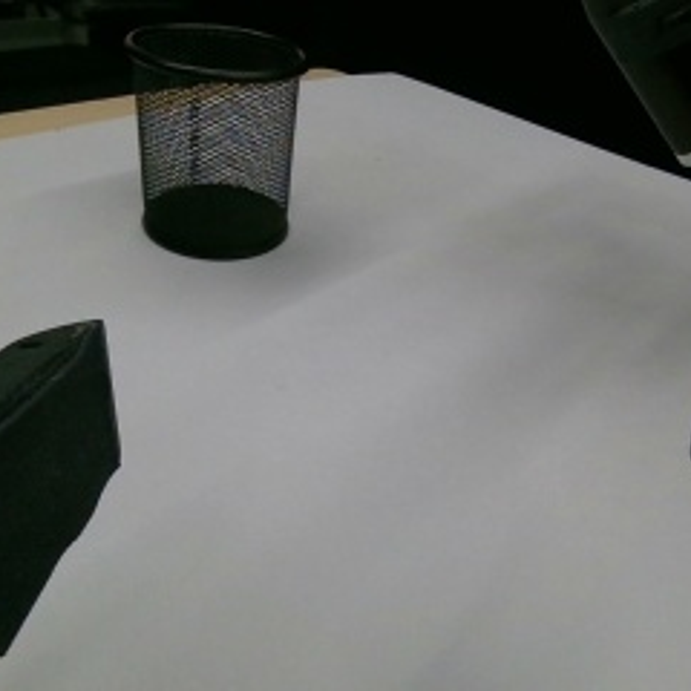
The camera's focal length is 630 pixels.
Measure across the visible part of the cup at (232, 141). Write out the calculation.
Actual span ≈ 7.6 cm
Edges: (139, 141), (292, 141)
Apparent span = 292 - 139 = 153 px
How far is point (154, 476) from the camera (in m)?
0.220
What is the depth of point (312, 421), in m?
0.254
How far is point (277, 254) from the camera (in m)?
0.353
